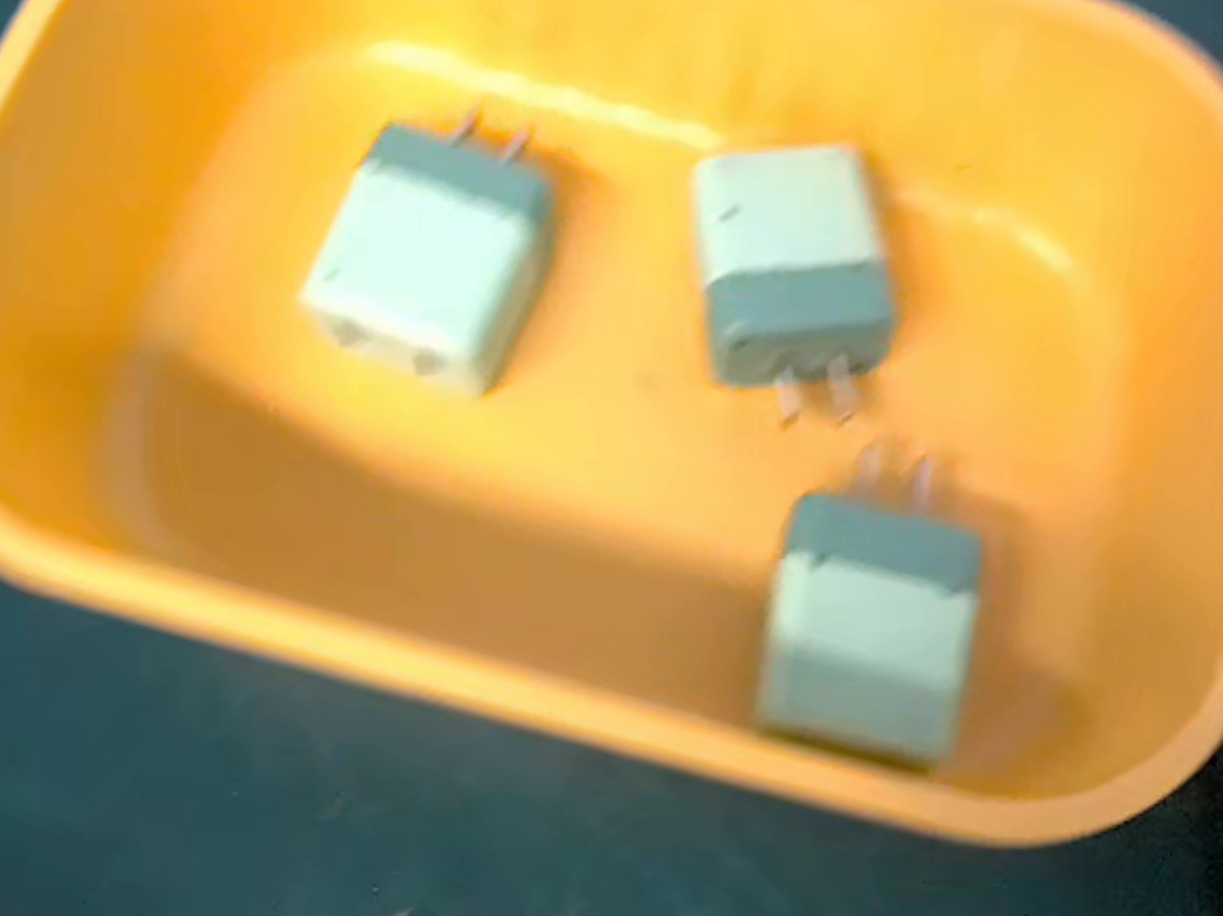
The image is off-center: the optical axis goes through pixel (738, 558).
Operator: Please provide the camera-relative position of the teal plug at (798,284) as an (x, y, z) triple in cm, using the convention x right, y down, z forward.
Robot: [1.0, -4.6, 26.4]
